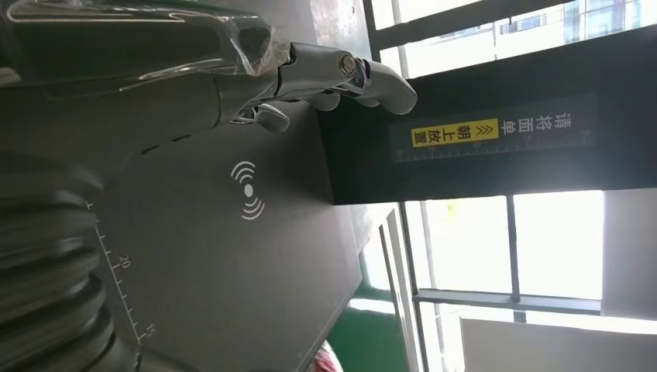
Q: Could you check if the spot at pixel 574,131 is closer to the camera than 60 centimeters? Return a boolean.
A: true
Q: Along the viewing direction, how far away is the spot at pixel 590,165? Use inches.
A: 11.8
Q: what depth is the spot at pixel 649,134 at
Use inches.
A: 11.0
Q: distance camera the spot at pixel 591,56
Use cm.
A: 28.4
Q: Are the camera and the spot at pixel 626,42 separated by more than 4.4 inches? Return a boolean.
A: true
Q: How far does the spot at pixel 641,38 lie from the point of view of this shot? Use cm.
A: 26.9
